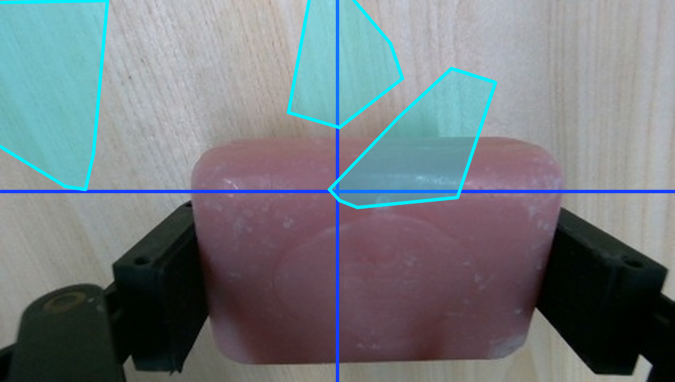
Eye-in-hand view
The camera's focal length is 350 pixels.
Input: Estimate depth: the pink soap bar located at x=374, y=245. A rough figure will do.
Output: Around 71 millimetres.
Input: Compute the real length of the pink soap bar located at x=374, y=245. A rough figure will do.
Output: About 74 millimetres.
